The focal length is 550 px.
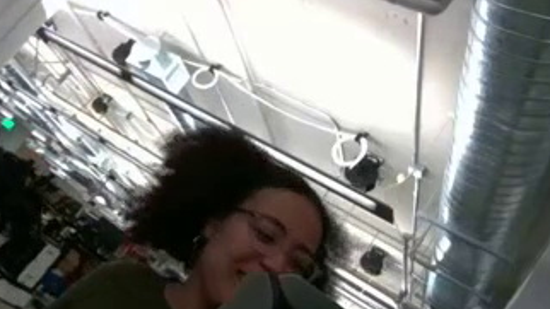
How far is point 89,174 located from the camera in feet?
15.181

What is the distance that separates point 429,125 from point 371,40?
1.885 feet

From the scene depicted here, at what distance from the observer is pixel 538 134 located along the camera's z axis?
2168 mm

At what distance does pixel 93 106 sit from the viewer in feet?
15.444

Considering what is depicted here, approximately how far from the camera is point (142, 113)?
474.0 centimetres

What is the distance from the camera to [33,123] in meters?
4.613

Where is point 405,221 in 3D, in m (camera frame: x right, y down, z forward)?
(0.856, 0.447, 3.737)

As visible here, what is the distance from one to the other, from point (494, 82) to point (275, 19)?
51.54 inches

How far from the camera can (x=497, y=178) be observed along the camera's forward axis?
2.461 metres

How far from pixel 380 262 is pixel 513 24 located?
2752mm

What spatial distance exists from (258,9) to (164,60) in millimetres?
1395

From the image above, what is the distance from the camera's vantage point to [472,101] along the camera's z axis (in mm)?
2189

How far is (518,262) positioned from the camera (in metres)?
3.101

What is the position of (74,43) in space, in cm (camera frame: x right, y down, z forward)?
(-170.2, -93.7, 462.1)

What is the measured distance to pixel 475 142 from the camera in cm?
236.1

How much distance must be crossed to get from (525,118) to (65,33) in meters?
3.831

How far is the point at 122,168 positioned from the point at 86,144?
0.372 metres

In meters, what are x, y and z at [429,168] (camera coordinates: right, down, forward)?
(0.874, 0.084, 3.261)
